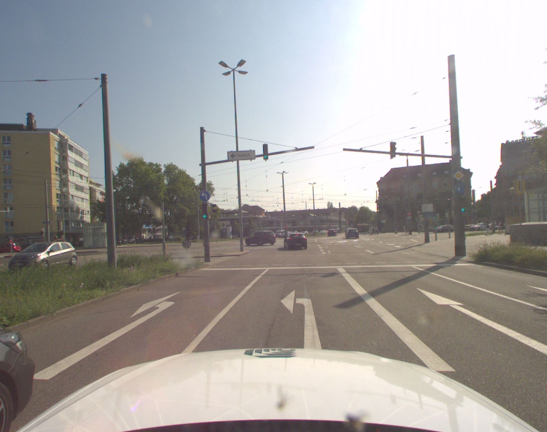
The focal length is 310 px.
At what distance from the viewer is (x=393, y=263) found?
14454mm

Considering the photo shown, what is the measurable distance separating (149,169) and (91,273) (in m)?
63.1

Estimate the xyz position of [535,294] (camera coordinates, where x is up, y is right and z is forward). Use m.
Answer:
(-1.77, 5.90, 7.17)

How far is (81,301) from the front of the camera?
21.5 feet

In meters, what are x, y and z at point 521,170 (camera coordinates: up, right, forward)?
(1.50, 8.41, 10.96)

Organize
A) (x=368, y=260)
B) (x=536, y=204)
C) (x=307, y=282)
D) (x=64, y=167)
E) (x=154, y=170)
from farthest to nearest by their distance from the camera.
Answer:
1. (x=154, y=170)
2. (x=64, y=167)
3. (x=536, y=204)
4. (x=368, y=260)
5. (x=307, y=282)

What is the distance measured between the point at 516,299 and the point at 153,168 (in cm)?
8214

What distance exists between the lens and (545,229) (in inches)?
785

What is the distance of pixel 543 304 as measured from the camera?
6257 millimetres

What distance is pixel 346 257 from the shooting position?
18366 mm

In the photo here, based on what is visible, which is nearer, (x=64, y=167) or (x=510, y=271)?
(x=510, y=271)

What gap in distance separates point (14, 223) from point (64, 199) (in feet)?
32.4

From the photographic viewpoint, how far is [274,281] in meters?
9.71

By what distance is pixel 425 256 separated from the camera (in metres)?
18.0

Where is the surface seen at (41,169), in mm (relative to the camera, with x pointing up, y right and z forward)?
(8899, -45233, 60106)

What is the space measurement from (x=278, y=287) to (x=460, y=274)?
643 centimetres

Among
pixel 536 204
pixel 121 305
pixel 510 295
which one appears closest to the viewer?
pixel 121 305

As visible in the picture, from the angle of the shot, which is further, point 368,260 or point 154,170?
point 154,170

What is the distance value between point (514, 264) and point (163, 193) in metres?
68.7

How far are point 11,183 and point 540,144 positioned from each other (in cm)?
7618

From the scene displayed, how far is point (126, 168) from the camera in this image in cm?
6862

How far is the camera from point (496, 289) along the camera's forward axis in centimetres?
787

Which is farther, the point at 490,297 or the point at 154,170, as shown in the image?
the point at 154,170
